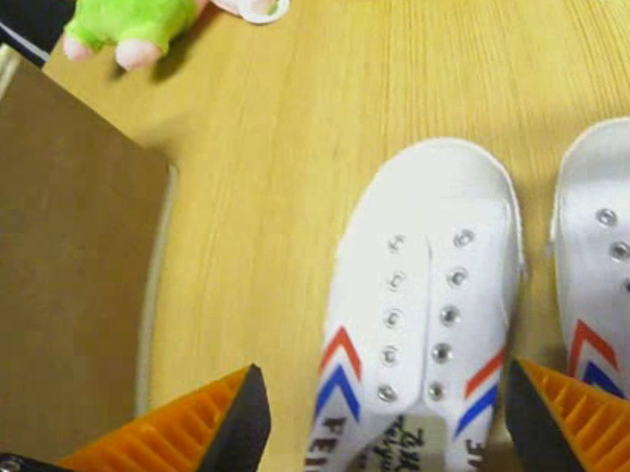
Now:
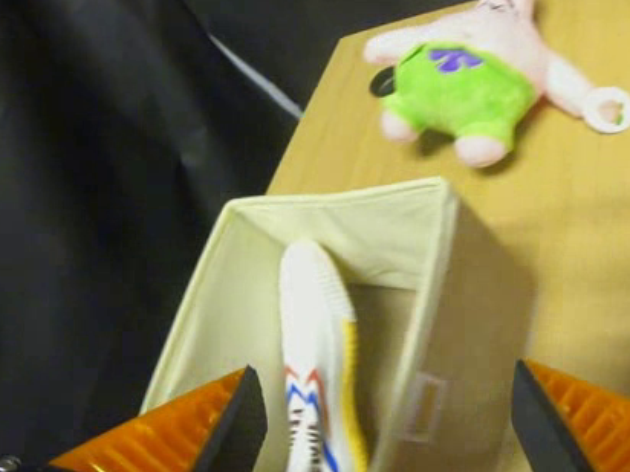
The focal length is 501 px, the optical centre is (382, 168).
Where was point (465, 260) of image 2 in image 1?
[24, 116]
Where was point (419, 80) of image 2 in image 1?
[87, 0]
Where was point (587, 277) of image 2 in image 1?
[221, 157]
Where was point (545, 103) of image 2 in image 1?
[211, 7]
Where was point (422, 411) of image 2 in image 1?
out of view
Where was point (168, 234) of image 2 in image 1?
out of view
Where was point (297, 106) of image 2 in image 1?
hidden
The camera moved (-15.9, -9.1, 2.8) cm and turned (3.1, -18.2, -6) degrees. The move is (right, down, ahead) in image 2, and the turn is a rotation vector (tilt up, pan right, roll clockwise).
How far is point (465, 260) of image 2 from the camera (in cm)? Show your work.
Match in image 1: (24, 116)
Lens distortion: too large to triangulate
Depth by eye ≈ 25.3 cm
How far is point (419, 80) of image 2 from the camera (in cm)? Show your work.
Match in image 1: (87, 0)
Lens distortion: too large to triangulate
Depth by eye ≈ 44.0 cm
